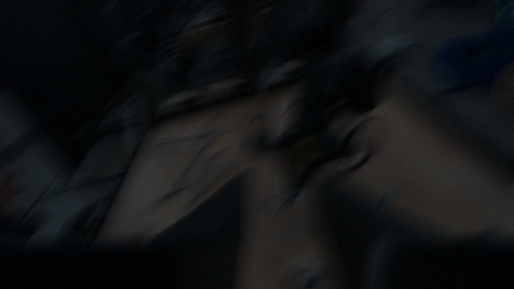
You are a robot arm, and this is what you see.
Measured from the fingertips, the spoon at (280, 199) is 366 millimeters away.
